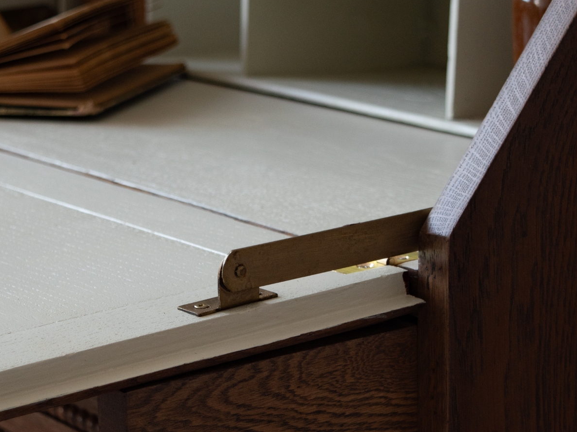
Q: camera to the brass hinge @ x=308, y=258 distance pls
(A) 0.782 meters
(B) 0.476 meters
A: A
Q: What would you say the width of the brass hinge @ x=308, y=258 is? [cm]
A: 1.8 centimeters
